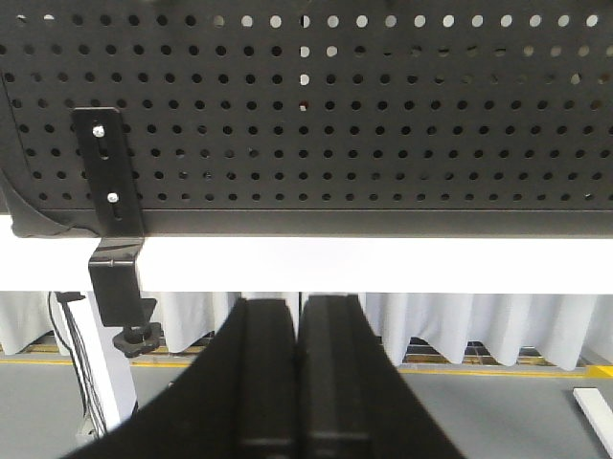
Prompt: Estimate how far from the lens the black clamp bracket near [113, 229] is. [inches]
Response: About 13.0in

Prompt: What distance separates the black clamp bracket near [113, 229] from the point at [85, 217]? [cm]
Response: About 2.1cm

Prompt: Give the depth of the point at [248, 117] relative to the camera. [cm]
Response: About 29.2cm

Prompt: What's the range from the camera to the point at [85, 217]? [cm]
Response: About 32.9cm

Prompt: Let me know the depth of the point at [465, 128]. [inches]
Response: About 11.5in

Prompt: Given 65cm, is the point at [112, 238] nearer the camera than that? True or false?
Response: True

